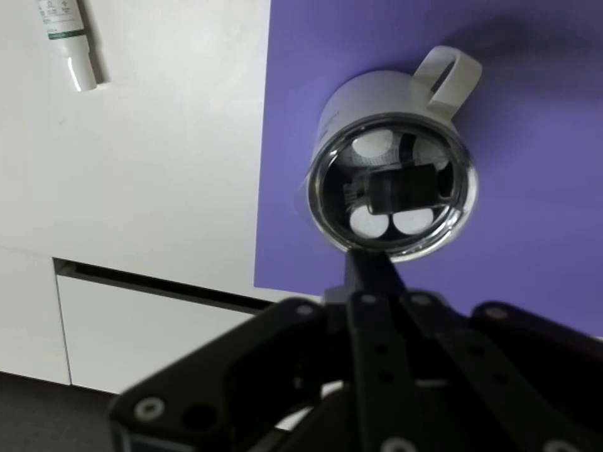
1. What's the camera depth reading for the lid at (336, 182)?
Roughly 24.1 centimeters.
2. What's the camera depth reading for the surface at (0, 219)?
Roughly 39.2 centimeters.
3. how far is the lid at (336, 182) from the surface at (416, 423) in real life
Roughly 17.5 centimeters.
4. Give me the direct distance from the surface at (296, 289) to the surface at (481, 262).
Roughly 15.0 centimeters.
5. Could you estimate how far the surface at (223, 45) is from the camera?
Roughly 30.1 centimeters.
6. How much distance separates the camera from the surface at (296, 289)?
Roughly 39.4 centimeters.
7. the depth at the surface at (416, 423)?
Roughly 7.5 centimeters.
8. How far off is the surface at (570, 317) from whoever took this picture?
Roughly 38.2 centimeters.
